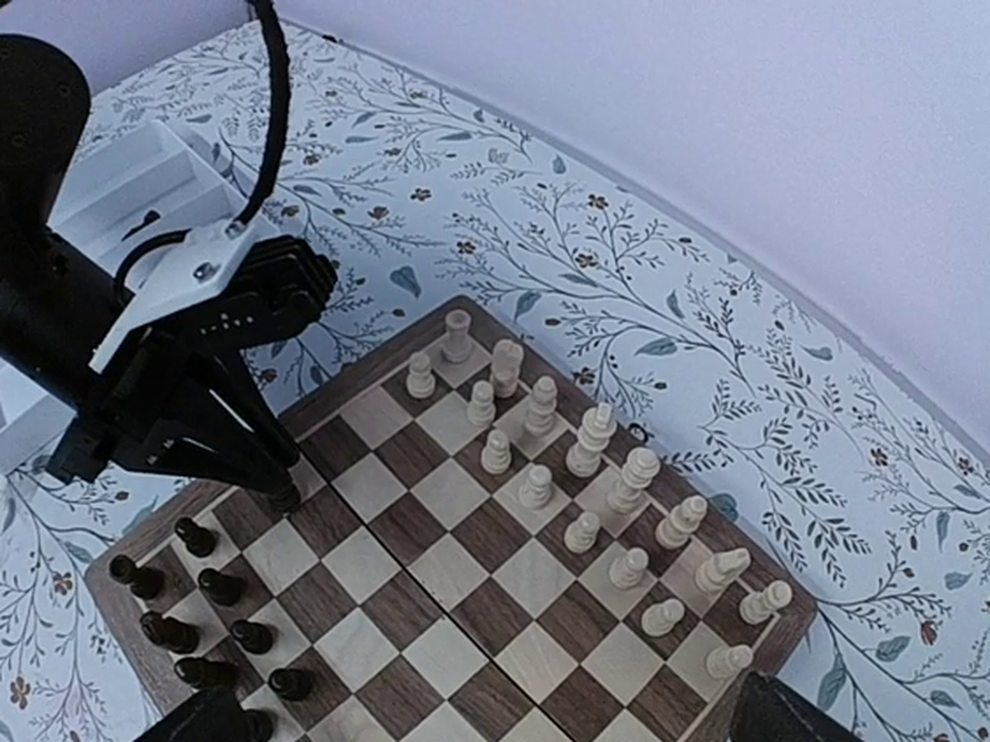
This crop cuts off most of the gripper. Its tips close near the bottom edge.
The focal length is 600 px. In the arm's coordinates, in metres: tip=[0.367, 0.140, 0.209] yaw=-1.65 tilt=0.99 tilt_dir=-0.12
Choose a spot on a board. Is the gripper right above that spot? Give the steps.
Board: pixel (482, 660)
Where the gripper would land: (467, 740)
Error right in the image ≈ 0.007 m
Error up in the image ≈ 0.038 m
Image right, in the arm's axes = (cos(yaw), sin(yaw)) = (cos(-1.65), sin(-1.65)) = (-0.079, -0.997)
Image up, in the arm's axes = (-sin(yaw), cos(yaw)) = (0.997, -0.079)
Move = error right * image right + error up * image up = 0.007 * (-0.079, -0.997) + 0.038 * (0.997, -0.079) = (0.037, -0.010) m
New position = tip + move = (0.367, 0.140) + (0.037, -0.010) = (0.404, 0.130) m
Distance to move = sqrt(0.037^2 + (-0.010)^2) = 0.038 m
Lined up (within 0.02 m)? 0.038 >= 0.02, so no
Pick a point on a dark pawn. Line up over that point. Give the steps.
Dark pawn: pixel (201, 540)
Where the gripper would land: (467, 740)
Error right in the image ≈ -0.132 m
Error up in the image ≈ 0.089 m
Image right, in the arm's axes = (cos(yaw), sin(yaw)) = (cos(-1.65), sin(-1.65)) = (-0.079, -0.997)
Image up, in the arm's axes = (-sin(yaw), cos(yaw)) = (0.997, -0.079)
Move = error right * image right + error up * image up = -0.132 * (-0.079, -0.997) + 0.089 * (0.997, -0.079) = (0.099, 0.125) m
New position = tip + move = (0.367, 0.140) + (0.099, 0.125) = (0.466, 0.265) m
Distance to move = sqrt(0.099^2 + 0.125^2) = 0.159 m
Already lined up (within 0.02 m)? 0.159 >= 0.02, so no
